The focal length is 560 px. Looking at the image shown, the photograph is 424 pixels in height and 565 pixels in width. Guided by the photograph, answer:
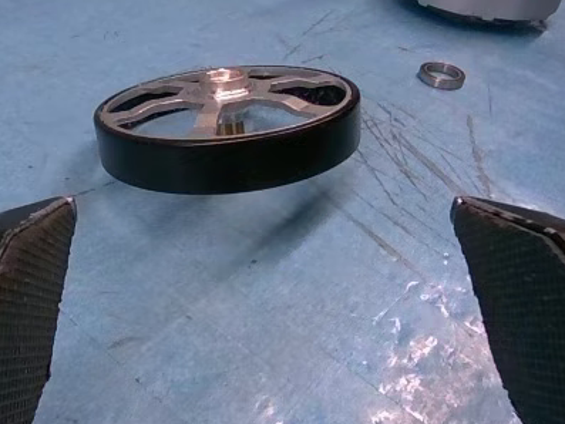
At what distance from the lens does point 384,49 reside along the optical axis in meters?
0.29

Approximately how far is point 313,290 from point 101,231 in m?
0.06

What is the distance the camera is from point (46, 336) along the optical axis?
89mm

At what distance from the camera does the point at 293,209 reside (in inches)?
7.16

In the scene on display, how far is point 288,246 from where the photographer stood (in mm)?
169

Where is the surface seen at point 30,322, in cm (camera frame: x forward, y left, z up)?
(8.1, 3.7, -1.6)

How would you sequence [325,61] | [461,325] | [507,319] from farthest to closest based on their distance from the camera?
[325,61] > [461,325] > [507,319]

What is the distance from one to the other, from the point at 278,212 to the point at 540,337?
0.342ft

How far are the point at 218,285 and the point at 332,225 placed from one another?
0.04 metres

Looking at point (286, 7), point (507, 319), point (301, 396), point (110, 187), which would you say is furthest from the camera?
point (286, 7)

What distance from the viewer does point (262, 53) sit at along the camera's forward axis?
26.7cm

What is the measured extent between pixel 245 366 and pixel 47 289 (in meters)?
0.06

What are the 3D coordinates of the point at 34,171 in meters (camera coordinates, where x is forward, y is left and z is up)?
(0.178, 0.081, 0.013)

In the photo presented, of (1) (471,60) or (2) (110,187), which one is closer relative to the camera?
(2) (110,187)

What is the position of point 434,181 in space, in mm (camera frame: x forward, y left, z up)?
(202, -53, 11)

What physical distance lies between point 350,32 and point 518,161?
0.12m

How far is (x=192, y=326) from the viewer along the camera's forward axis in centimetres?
14.2

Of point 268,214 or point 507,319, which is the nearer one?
point 507,319

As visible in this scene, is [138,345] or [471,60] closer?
[138,345]

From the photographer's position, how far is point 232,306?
0.15 m

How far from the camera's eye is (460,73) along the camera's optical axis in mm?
268

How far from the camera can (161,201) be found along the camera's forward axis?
176 mm

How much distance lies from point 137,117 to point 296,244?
63 mm
